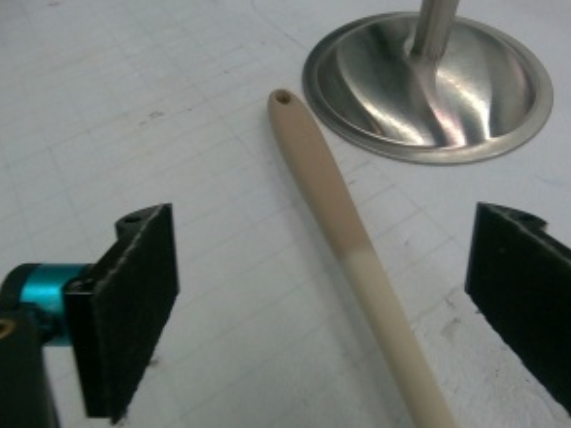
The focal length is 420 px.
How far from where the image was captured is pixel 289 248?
0.631ft

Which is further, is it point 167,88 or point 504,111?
point 167,88

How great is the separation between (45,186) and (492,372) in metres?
0.231

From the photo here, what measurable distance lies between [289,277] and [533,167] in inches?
5.36

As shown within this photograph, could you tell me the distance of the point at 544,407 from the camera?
14.7 centimetres

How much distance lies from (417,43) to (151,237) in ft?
0.727

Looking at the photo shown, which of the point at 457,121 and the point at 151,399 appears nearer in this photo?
the point at 151,399

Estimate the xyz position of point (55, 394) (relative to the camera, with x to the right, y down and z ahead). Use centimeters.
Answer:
(-9.0, 7.0, 16.1)

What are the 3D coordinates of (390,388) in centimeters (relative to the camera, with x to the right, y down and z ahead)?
(3.8, 6.4, 15.4)

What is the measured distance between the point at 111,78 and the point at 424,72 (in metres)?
0.202

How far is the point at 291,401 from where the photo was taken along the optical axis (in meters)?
0.153

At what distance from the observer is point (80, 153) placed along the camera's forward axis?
238 millimetres

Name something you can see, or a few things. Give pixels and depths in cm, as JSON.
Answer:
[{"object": "handle", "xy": [333, 206], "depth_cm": 19.1}]

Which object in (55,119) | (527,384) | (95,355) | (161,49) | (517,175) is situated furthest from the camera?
(161,49)

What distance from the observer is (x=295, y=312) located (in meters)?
0.174

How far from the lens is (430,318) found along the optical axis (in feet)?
0.555

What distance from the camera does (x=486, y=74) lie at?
0.798 ft

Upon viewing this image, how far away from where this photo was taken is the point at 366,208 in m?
0.204
